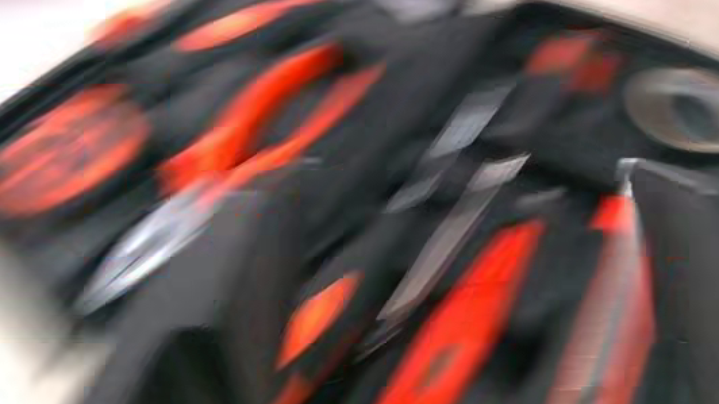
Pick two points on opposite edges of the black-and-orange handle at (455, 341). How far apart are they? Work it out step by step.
True size ≈ 2.2 cm
Endpoints: (426, 322), (485, 360)
Apparent size = √((485 - 426)² + (360 - 322)²) = 70 px
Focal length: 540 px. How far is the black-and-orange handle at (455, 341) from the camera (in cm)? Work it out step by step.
Depth = focal length × true size / apparent size = 540 × 2.2 / 70 = 17.0 cm
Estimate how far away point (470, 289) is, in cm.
17.8
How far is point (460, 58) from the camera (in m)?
0.248
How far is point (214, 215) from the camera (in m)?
0.079
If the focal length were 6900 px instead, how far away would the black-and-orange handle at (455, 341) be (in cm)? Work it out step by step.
Depth = focal length × true size / apparent size = 6900 × 2.2 / 70 = 216.9 cm
